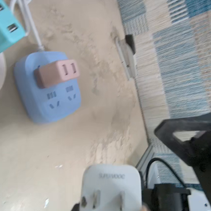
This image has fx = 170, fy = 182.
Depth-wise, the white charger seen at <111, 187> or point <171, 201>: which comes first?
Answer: The white charger seen at <111, 187>.
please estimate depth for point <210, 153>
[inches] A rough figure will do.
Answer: 6 in.
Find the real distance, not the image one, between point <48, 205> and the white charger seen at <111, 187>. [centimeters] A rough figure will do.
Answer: 21 cm.
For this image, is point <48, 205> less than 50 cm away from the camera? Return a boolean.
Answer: True
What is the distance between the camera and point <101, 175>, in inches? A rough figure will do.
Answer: 4 in.
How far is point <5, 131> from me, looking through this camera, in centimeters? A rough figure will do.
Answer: 21 cm.
